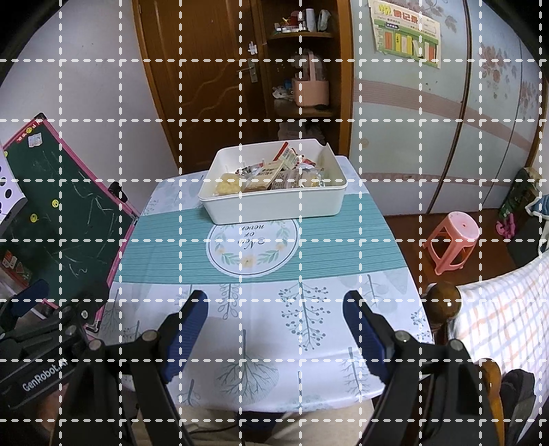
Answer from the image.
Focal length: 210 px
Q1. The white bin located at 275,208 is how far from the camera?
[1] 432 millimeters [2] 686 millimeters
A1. [1]

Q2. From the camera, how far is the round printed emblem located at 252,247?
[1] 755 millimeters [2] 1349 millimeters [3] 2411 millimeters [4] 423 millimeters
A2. [4]

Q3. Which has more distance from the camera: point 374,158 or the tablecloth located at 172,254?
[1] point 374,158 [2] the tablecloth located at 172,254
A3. [1]

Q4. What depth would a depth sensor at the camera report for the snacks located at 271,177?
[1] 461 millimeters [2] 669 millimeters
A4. [1]

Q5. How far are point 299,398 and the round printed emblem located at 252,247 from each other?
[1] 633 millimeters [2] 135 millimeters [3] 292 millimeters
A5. [3]

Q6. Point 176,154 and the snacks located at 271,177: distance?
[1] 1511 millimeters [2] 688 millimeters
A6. [1]

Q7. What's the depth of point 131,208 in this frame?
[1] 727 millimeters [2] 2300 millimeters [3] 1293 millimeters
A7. [1]

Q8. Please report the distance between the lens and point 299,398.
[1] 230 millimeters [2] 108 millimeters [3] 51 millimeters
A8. [1]

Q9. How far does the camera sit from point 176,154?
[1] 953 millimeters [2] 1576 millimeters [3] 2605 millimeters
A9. [2]

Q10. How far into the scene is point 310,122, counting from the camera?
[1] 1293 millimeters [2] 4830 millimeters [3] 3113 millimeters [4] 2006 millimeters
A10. [1]

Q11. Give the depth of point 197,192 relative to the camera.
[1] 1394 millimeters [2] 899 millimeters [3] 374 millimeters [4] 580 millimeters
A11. [4]

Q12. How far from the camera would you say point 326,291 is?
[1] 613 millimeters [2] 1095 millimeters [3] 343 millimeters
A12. [3]

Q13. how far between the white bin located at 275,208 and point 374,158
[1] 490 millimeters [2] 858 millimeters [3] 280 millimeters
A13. [2]

